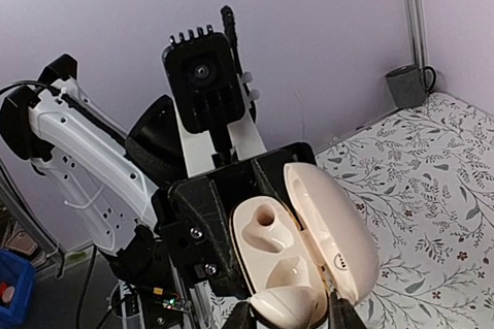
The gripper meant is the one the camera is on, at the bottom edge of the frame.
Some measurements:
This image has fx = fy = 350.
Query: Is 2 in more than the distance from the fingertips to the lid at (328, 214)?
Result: yes
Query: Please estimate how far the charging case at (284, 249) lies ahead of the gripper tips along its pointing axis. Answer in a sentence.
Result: The fingertips would come level with the charging case at (284, 249) after a forward move of 2.4 cm.
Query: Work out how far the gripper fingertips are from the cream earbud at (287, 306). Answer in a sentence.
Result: The cream earbud at (287, 306) sits 1.1 cm from the gripper's fingertips.
